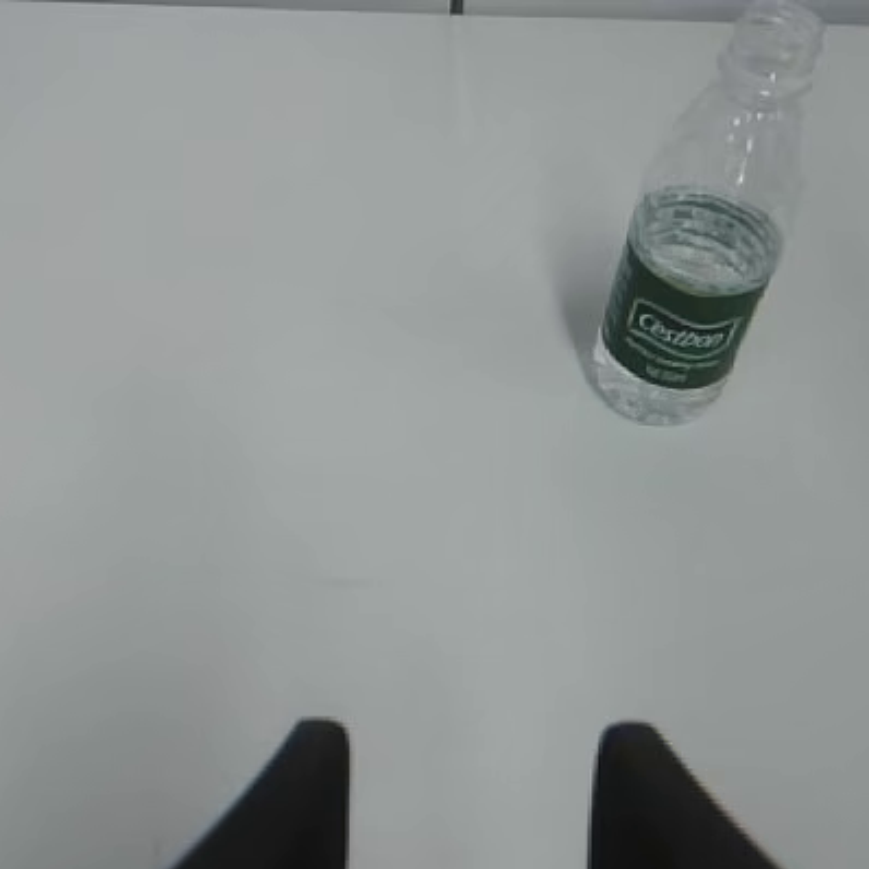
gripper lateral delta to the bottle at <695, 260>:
Right: 8.2 cm.
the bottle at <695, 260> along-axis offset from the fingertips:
30.5 cm.
